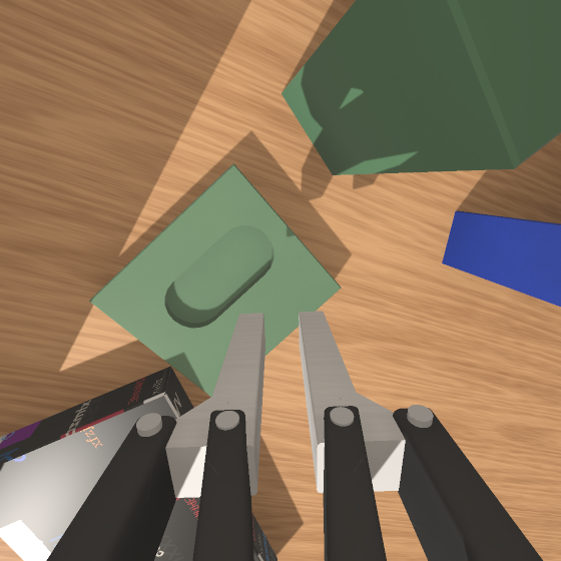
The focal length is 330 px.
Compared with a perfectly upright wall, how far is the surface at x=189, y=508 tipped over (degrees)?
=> Approximately 90°.
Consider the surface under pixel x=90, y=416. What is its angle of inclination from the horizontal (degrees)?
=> Approximately 90°.
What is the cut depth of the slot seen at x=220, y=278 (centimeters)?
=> Approximately 0.5 centimetres.
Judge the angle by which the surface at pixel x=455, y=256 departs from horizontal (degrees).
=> Approximately 90°.
